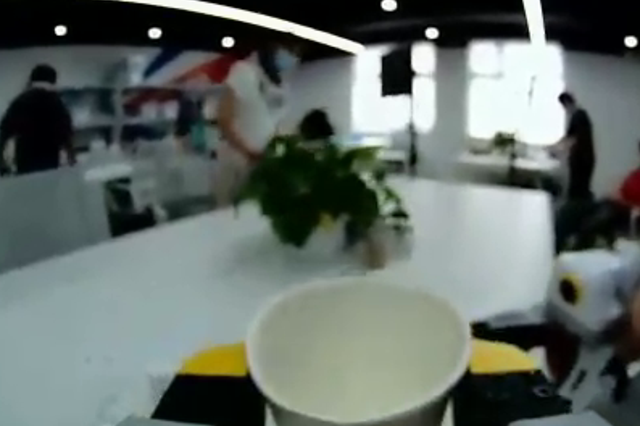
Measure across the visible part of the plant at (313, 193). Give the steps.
Actual size ≈ 39.1 cm
Opposite edges: (245, 184), (403, 206)
Size in pixels = sqrt((403 - 245)^2 + (206 - 184)^2) = 160 px
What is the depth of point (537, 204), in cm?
143.7
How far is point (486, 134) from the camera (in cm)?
491.6
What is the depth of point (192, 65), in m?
5.017
